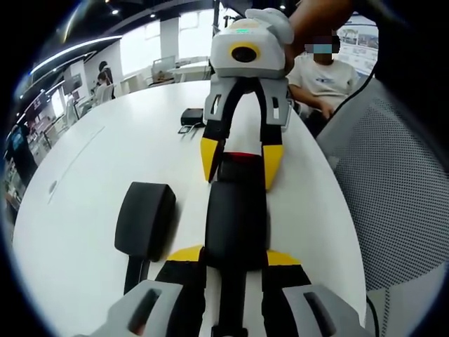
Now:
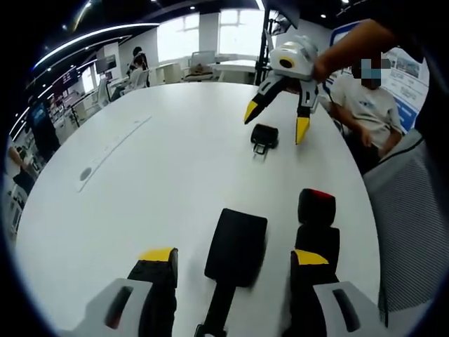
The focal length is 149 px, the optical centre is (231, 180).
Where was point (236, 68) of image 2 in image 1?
[195, 69]
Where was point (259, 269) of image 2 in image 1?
[175, 242]
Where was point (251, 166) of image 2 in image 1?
[178, 146]
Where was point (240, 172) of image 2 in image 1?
[167, 152]
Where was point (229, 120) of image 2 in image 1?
[169, 113]
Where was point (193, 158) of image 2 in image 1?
[130, 150]
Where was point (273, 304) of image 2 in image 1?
hidden
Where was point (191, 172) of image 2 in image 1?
[126, 161]
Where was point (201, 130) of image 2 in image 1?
[142, 126]
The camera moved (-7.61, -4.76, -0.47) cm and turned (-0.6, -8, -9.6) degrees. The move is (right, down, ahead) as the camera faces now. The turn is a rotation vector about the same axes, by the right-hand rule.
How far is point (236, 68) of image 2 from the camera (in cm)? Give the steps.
Same point in image 1: (195, 69)
Lens distortion: too large to triangulate
Depth ~ 162.9 cm
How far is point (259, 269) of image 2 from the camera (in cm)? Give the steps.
Same point in image 1: (175, 242)
Lens distortion: too large to triangulate
Depth ~ 14.0 cm
